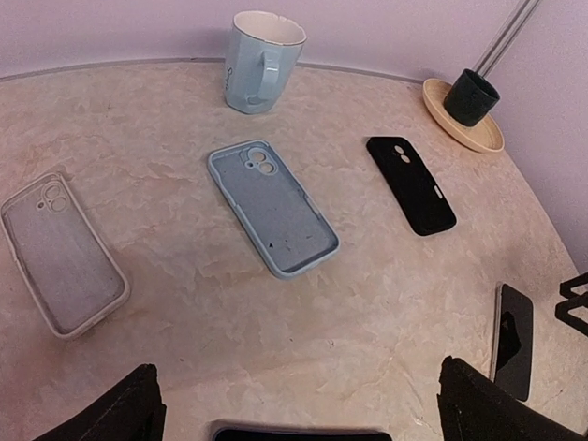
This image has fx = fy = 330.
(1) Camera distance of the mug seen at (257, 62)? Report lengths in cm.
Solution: Somewhere near 31.4 cm.
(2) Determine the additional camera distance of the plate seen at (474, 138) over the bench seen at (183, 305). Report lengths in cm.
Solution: The plate seen at (474, 138) sits 30.8 cm further back.
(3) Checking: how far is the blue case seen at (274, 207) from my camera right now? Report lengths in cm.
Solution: Close to 32.4 cm.
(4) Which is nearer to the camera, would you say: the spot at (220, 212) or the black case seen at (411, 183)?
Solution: The spot at (220, 212) is nearer the lens.
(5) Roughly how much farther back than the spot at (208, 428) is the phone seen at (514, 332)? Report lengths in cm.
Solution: 12.8 cm behind.
